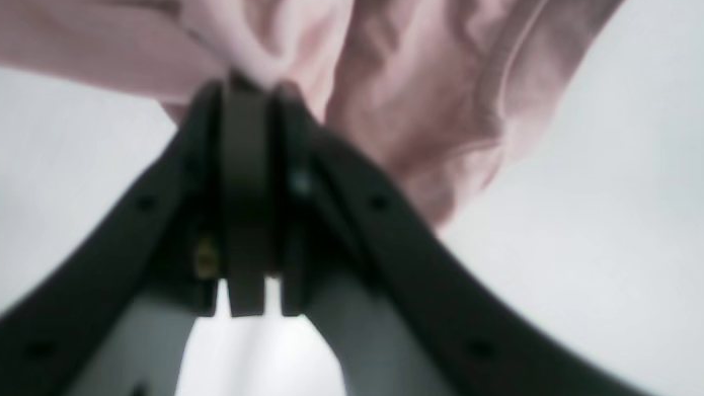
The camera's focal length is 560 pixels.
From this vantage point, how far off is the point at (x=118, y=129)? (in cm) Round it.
21
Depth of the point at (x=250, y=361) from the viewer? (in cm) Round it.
21
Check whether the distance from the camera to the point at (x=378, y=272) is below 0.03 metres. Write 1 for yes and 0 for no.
0
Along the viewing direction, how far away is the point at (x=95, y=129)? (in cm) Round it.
21
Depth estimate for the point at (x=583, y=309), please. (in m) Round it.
0.20
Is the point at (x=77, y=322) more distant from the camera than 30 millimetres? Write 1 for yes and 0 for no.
1
